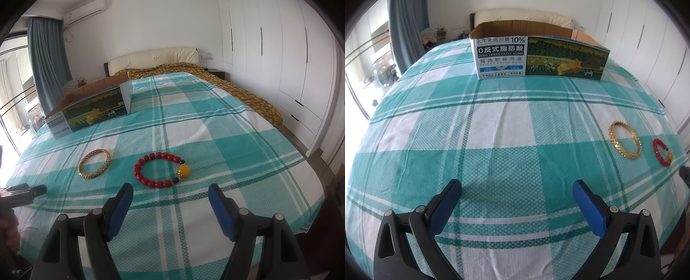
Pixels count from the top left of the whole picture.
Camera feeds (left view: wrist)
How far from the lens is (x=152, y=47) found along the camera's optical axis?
6.173 feet

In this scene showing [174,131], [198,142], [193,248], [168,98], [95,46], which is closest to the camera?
[193,248]

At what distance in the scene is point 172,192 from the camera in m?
0.15

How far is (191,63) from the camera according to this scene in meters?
2.05

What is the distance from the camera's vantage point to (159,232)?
117 millimetres

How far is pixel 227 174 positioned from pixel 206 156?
0.04 metres

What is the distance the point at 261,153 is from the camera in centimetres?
17.7

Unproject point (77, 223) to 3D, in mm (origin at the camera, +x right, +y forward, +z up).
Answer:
(-61, 60, -48)

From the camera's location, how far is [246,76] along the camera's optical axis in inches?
69.07

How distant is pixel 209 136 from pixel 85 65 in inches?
110.66

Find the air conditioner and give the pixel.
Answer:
(85, 11)

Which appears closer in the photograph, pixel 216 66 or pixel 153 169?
pixel 153 169

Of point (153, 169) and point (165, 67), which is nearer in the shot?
point (153, 169)

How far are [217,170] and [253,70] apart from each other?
88.61 inches

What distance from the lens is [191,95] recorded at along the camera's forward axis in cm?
38.0

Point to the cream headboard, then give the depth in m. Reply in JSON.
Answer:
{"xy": [153, 57], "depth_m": 1.884}

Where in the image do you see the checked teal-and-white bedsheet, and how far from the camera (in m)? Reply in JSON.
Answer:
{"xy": [215, 133], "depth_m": 0.227}

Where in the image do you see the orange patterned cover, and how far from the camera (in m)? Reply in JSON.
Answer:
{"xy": [254, 99], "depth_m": 0.984}

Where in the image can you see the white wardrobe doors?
(290,54)

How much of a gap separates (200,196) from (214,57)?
295.6 cm

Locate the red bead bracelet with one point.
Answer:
[160,170]

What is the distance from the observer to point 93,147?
24.3cm

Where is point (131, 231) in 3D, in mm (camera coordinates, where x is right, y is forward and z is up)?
(-42, 120, -89)
